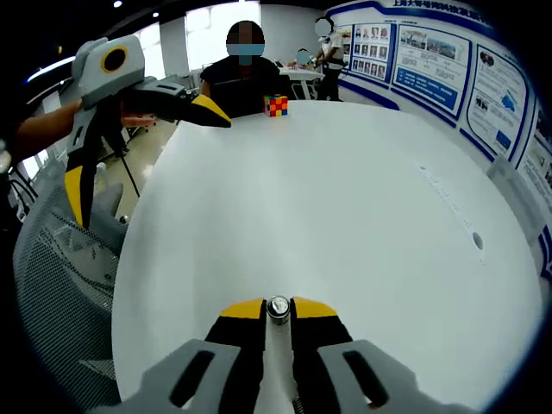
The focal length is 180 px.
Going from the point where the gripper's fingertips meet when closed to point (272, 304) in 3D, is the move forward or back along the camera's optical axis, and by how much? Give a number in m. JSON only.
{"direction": "back", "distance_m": 0.021}

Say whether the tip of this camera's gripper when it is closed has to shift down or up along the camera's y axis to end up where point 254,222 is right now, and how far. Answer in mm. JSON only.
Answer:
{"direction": "up", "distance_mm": 52}

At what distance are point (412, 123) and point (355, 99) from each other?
9.637 feet

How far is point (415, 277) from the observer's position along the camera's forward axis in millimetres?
163

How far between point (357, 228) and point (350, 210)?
0.03 meters

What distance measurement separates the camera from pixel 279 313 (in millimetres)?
100

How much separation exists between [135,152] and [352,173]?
3.20 metres

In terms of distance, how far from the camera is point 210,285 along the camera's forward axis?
0.17 meters

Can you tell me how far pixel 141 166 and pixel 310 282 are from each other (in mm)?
2554

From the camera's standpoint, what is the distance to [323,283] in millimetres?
170

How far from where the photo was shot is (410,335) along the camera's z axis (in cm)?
12.0

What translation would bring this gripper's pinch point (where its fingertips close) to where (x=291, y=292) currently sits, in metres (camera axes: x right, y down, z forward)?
(0.007, 0.014, 0.039)

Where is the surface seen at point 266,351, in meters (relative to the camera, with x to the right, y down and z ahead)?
(-0.011, 0.120, 0.126)

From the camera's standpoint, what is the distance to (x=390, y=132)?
43.7 cm

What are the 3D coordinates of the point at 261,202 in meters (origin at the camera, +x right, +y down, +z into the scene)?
(-0.023, -0.016, 0.243)

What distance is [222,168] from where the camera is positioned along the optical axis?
0.30 m

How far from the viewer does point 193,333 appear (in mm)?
132

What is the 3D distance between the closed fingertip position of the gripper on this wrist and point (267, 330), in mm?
47

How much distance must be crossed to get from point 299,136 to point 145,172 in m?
2.14

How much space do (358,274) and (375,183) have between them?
0.560 feet

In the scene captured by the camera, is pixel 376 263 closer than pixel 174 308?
No

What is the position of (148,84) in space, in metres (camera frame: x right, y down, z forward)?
(-0.145, -0.144, 0.123)

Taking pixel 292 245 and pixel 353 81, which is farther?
pixel 353 81

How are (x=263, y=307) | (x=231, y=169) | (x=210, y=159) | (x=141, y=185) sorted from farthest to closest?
(x=141, y=185), (x=210, y=159), (x=231, y=169), (x=263, y=307)

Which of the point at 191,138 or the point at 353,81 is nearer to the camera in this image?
the point at 191,138

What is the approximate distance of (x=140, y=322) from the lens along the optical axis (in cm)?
12.9

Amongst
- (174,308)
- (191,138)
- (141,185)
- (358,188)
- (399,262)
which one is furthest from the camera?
(141,185)
